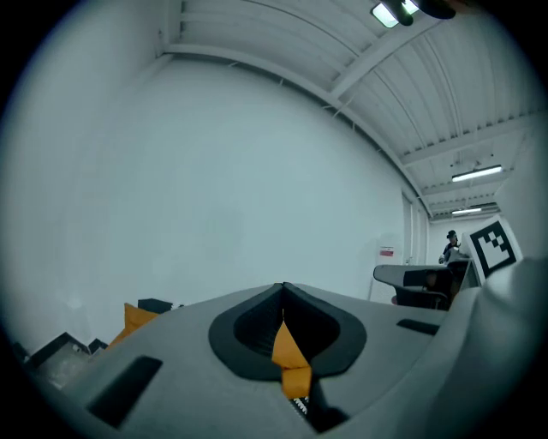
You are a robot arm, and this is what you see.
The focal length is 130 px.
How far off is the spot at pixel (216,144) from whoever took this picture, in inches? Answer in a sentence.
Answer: The camera sees the spot at pixel (216,144) at a depth of 29.0in.
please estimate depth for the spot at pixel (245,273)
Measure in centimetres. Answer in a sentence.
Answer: The camera sees the spot at pixel (245,273) at a depth of 73.4cm.
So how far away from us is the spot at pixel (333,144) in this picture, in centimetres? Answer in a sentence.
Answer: The z-distance from the camera to the spot at pixel (333,144) is 117.3cm.
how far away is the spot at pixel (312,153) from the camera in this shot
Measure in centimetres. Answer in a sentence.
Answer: The z-distance from the camera to the spot at pixel (312,153) is 104.1cm.
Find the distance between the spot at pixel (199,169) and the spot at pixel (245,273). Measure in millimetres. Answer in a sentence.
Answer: distance from the spot at pixel (199,169) to the spot at pixel (245,273) is roughly 684mm
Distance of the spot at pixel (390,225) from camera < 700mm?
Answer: No
